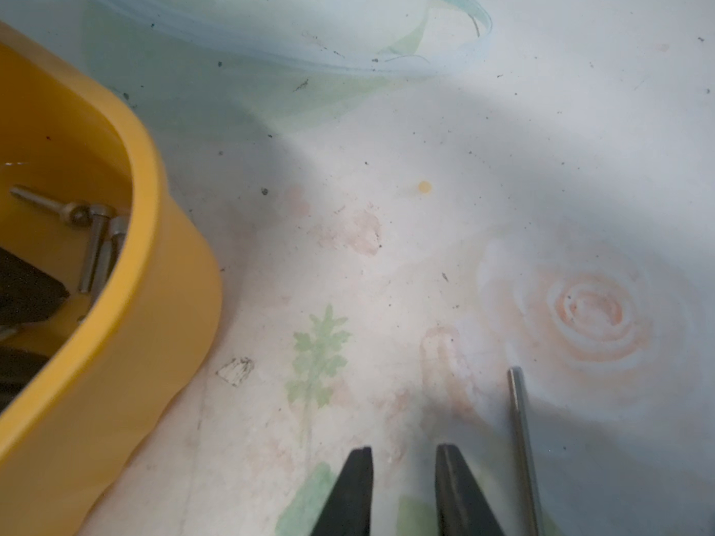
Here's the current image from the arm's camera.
Input: Lateral shift needed to align the end effector with the thin silver-grey metal screw near (525, 453) in millimeters? Count left as positive.
Output: -45
Input: Depth reading at the thin silver-grey metal screw near (525, 453) in millimeters?
Output: 121
